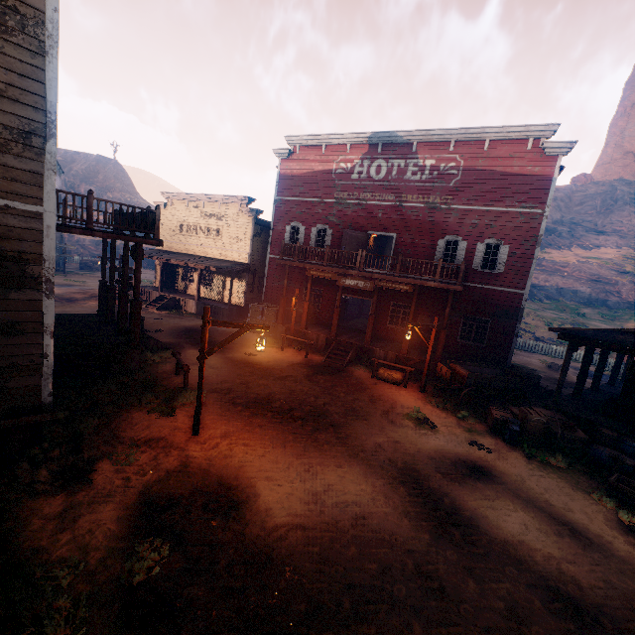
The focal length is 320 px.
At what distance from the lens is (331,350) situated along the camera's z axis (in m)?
17.0

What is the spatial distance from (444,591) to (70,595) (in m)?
5.40

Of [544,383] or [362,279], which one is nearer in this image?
[362,279]

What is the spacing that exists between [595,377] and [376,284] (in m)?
10.8

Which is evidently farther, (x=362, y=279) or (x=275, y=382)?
(x=362, y=279)

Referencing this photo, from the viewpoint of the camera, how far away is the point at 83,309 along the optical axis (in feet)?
65.7

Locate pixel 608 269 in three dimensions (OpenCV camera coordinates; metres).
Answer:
(41.65, -6.88, 45.41)

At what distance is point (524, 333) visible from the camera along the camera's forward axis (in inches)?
1275

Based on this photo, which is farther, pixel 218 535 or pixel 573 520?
pixel 573 520

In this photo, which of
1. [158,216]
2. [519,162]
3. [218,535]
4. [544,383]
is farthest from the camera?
[544,383]

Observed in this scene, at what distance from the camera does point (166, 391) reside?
10.4 metres

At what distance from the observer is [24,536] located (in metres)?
4.91

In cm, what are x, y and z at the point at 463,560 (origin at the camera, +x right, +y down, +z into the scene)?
(262, 434, 568)

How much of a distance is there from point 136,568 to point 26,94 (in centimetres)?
780

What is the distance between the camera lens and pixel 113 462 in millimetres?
6805

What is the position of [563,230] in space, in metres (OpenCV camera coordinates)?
(46.24, -16.35, 59.78)

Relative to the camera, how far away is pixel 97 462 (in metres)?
6.73

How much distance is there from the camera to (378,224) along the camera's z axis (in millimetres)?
19172

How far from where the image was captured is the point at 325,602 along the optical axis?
4590mm

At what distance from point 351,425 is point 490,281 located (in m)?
11.8

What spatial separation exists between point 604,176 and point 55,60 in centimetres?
10055

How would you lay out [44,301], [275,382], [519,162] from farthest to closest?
[519,162]
[275,382]
[44,301]

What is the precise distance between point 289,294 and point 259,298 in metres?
4.13
